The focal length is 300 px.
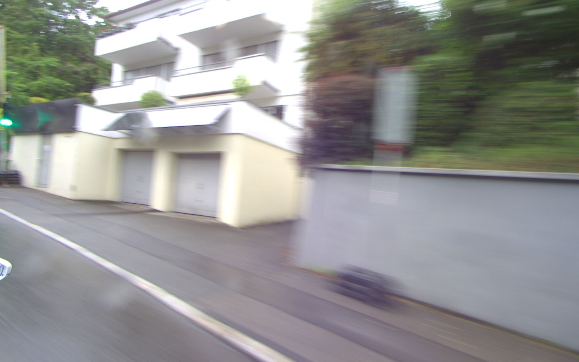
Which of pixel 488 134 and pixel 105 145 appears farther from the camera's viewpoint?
pixel 105 145

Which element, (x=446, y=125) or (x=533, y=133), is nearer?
(x=533, y=133)

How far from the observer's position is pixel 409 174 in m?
4.26

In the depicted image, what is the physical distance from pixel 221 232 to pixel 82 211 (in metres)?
4.36

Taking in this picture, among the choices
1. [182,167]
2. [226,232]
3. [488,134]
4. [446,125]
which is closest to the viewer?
[488,134]

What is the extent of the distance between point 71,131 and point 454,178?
12382mm

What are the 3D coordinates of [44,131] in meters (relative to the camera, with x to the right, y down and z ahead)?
(-9.56, -2.16, 11.56)

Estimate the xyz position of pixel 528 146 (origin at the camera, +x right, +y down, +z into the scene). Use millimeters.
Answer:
(3138, -544, 3922)

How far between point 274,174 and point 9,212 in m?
7.29

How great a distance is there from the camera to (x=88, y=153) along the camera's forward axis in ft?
36.0

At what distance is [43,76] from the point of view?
1891cm

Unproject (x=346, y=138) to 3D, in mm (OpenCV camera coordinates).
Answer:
(997, -887, 5365)

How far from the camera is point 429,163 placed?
15.0ft

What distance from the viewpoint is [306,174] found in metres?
5.58

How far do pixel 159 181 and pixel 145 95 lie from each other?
380 centimetres

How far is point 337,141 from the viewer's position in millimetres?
5288

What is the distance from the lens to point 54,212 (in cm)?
818

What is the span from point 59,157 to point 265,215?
8085 mm

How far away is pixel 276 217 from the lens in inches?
424

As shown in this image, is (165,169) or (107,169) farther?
(107,169)

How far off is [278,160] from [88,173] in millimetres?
7065

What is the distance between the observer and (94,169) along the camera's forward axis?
11.2m

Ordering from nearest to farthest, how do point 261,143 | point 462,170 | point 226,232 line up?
1. point 462,170
2. point 226,232
3. point 261,143
